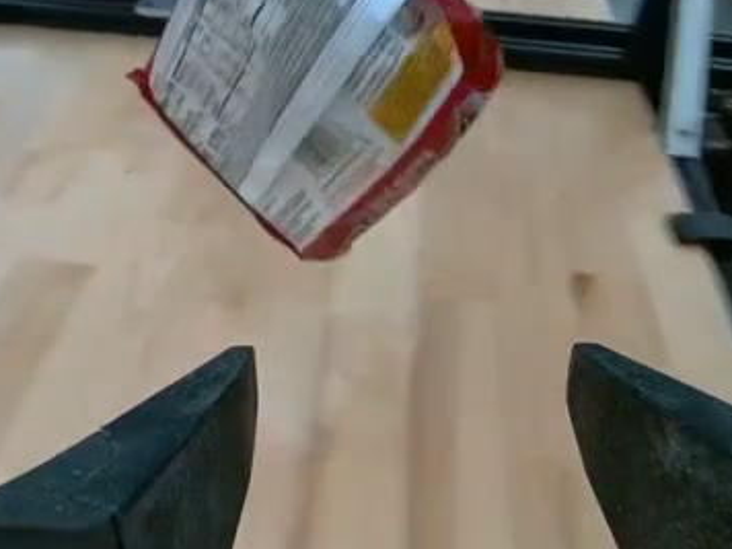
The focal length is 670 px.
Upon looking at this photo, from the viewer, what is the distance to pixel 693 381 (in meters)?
0.355

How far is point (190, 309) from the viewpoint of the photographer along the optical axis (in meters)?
0.368

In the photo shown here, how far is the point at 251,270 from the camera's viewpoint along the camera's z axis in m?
0.393

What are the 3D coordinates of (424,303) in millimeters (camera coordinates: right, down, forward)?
(33, 16, 383)

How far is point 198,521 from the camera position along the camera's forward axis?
0.257 feet

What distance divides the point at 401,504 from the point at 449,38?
0.668 ft

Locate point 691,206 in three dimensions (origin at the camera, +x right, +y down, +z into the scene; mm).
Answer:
(226, -47, 462)

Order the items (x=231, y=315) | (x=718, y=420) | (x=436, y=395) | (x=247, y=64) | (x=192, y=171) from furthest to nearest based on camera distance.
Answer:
(x=192, y=171), (x=231, y=315), (x=436, y=395), (x=247, y=64), (x=718, y=420)

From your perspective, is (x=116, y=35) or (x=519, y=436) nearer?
(x=519, y=436)

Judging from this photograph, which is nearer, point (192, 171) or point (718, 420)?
point (718, 420)

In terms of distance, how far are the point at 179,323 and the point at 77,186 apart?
0.146 m

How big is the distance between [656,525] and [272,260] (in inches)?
13.12

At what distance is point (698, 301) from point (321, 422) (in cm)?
23.8

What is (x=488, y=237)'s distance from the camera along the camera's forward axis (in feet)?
1.396

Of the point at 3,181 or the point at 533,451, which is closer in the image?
the point at 533,451

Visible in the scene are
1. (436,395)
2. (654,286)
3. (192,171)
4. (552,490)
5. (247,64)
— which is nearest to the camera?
(247,64)

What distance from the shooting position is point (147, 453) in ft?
0.226

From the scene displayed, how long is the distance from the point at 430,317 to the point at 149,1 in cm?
41.3

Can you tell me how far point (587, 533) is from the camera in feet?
0.957

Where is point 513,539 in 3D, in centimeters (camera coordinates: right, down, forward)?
(6.3, 11.4, 28.7)

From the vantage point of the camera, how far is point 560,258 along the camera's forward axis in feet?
1.369

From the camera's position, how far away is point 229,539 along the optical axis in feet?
0.300

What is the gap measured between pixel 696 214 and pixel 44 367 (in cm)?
40.9
